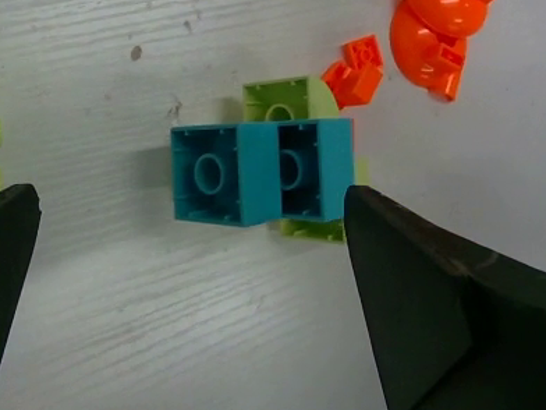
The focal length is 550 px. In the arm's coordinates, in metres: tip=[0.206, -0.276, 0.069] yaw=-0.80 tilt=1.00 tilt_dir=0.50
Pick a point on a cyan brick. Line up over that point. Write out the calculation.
Cyan brick: pixel (236, 175)
Spot straight below the gripper: (138, 189)
Error right in the image: about 0.018 m
Error up in the image: about 0.006 m
Image right, in the arm's axes = (cos(yaw), sin(yaw)) = (cos(-0.80), sin(-0.80)) = (0.697, -0.717)
Image up, in the arm's axes = (-sin(yaw), cos(yaw)) = (0.717, 0.697)
Move = error right * image right + error up * image up = 0.018 * (0.697, -0.717) + 0.006 * (0.717, 0.697) = (0.017, -0.009) m
New position = tip + move = (0.206, -0.276) + (0.017, -0.009) = (0.223, -0.285) m
Length of the move = sqrt(0.017^2 + (-0.009)^2) = 0.019 m
Lined up before the move (within 0.02 m)? 0.019 < 0.02, so yes
